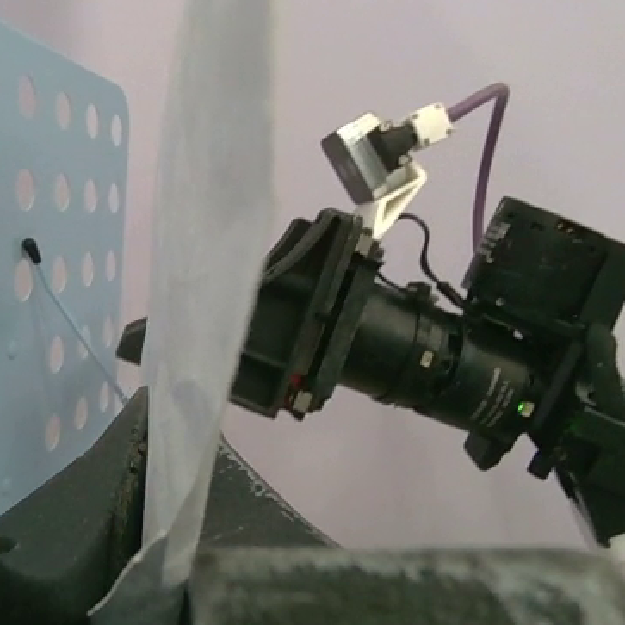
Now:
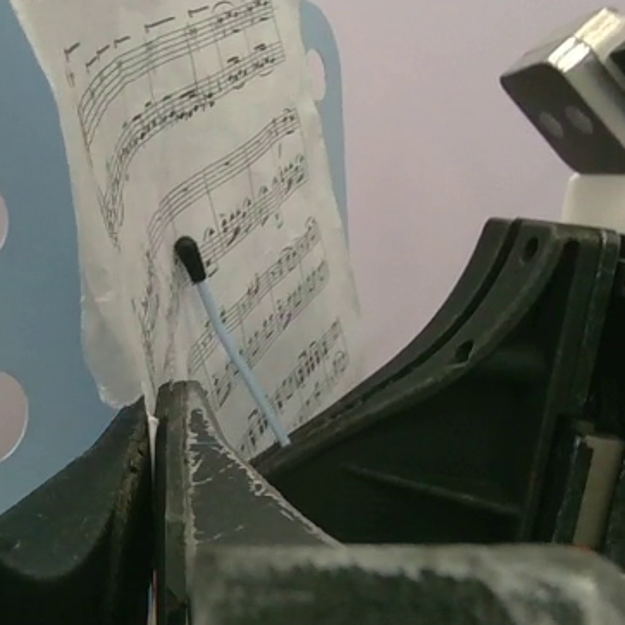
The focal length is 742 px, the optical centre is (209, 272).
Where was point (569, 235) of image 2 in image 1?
moved
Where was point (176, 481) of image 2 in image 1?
on the gripper
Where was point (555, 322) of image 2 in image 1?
moved
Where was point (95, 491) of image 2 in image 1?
on the gripper
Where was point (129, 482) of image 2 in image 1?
on the gripper
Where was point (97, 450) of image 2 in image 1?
on the gripper
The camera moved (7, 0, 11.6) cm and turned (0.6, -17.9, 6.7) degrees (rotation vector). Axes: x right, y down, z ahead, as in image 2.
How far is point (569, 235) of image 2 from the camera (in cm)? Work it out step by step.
Same point in image 1: it moved, so can't triangulate
Depth by eye ≈ 18.8 cm
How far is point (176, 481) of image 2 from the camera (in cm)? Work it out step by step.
Same point in image 1: it moves with the camera, so can't triangulate
Depth by eye ≈ 9.3 cm
